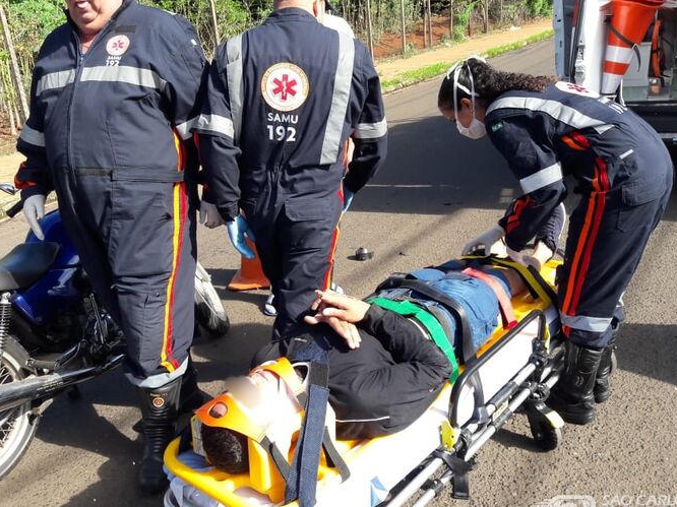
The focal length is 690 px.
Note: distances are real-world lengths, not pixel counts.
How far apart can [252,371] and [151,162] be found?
1054 millimetres

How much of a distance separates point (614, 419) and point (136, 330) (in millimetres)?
2290

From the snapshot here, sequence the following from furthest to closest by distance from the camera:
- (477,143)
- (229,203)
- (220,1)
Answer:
(220,1)
(477,143)
(229,203)

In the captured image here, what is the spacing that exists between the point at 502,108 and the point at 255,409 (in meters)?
1.69

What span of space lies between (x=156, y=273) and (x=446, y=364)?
130 cm

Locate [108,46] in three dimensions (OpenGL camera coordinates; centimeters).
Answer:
(-96, 87, -285)

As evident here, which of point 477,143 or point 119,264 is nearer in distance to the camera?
point 119,264

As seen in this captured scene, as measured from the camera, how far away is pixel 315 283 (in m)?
3.21

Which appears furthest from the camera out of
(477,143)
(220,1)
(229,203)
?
(220,1)

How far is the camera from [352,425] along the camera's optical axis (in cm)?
244

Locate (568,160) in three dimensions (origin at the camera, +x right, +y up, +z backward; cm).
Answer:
(101, 41, -304)

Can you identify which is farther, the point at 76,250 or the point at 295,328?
the point at 76,250

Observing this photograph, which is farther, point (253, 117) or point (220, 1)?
point (220, 1)

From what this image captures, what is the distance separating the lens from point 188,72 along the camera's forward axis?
9.72 feet

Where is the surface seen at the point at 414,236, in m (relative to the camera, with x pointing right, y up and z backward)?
(0.66, 0.15, -5.96)

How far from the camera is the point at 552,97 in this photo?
3.02 meters

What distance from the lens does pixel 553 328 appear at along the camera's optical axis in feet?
10.9

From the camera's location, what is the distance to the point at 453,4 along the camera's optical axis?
26.7 metres

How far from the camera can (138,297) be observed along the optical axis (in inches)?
116

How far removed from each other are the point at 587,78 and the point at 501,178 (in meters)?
1.61

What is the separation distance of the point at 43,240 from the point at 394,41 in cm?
2097

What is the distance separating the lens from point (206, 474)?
7.48ft

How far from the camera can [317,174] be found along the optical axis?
3099 mm
